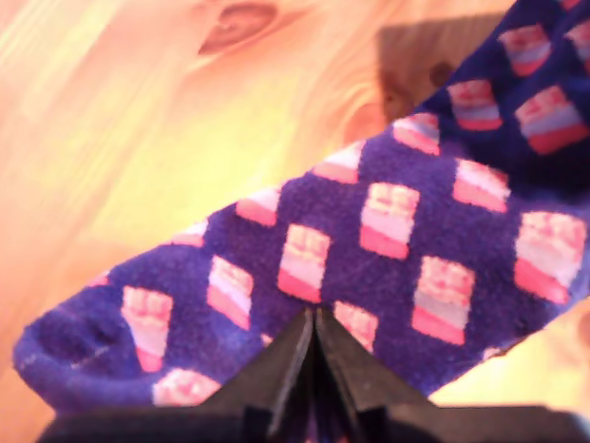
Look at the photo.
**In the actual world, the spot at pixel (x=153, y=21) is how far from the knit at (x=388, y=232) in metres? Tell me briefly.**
Looks like 0.146 metres.

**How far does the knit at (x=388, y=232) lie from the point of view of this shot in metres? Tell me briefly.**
0.129 metres or so.

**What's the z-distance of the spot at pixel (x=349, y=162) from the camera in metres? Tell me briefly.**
Roughly 0.140 metres.

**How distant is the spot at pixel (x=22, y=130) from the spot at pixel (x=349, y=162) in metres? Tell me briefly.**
approx 0.134 metres

